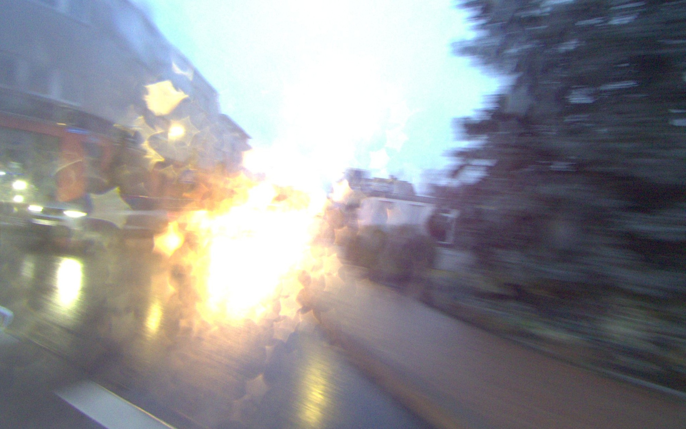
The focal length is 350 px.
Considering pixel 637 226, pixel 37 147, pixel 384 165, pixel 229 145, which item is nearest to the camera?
pixel 637 226

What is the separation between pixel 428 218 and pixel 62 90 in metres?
22.4

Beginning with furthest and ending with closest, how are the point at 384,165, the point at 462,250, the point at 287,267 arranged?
the point at 384,165 → the point at 287,267 → the point at 462,250

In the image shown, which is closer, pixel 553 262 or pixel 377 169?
pixel 553 262

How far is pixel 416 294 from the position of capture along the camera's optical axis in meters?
7.22

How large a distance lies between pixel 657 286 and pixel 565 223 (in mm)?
1570

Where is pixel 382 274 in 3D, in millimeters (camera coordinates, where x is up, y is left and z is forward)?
(-1228, -972, 9050)

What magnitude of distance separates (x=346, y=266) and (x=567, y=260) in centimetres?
617

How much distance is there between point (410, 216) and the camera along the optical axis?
27035mm

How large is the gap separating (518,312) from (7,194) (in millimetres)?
18964

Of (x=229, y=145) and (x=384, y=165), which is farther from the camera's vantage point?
(x=229, y=145)

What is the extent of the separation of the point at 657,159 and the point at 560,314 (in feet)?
9.14

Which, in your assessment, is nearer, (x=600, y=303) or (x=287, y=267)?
(x=600, y=303)

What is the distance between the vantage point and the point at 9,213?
12.6 metres

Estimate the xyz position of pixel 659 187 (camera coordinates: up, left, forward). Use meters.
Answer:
(0.59, -5.28, 5.92)

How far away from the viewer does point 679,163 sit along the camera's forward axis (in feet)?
15.4

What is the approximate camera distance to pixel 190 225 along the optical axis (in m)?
20.4

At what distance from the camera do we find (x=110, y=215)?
9.65 metres

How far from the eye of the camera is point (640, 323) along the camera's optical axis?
5213 mm

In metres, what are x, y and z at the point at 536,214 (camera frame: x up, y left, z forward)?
(0.15, -3.12, 5.74)

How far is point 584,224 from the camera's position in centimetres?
603

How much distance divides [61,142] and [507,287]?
729 inches

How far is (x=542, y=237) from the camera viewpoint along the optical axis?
20.6 feet
